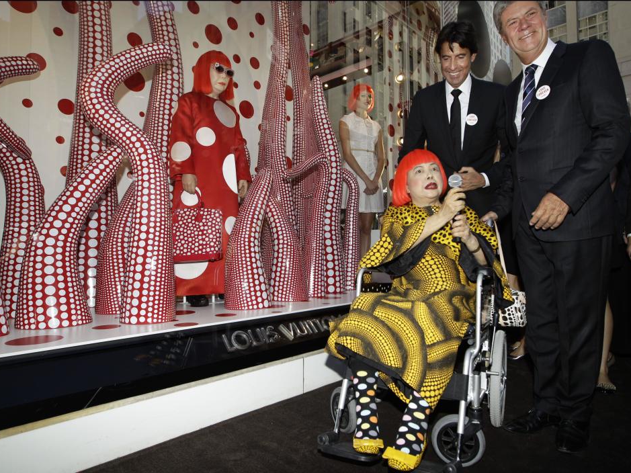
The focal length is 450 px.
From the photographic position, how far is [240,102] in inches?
151

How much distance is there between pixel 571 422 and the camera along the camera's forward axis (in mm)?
1866

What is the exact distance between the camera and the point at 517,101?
2128 mm

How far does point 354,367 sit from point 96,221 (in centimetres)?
182

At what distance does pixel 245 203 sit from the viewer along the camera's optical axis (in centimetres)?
281

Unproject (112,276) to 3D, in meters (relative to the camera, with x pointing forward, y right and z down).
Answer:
(2.47, -1.13, 0.22)

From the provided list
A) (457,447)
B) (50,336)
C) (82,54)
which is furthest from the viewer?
(82,54)

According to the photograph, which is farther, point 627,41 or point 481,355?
point 627,41

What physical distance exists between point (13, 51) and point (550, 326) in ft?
10.7

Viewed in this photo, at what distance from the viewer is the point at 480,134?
2.48 meters

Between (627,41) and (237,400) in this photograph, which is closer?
(237,400)

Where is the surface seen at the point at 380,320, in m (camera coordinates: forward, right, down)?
(1.64, 0.24, 0.31)

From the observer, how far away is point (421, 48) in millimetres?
5108

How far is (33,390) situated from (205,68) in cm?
220

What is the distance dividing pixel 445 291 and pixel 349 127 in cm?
256

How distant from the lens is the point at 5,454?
147cm

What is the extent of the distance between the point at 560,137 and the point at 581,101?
6.4 inches

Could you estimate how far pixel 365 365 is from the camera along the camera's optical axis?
5.39 ft

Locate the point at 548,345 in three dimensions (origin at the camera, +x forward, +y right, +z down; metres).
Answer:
(2.03, 1.06, 0.49)

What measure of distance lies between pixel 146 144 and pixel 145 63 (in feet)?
1.47

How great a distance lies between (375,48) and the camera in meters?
4.52

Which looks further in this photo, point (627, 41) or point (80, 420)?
point (627, 41)

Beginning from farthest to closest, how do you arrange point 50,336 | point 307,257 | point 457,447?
point 307,257 > point 50,336 > point 457,447
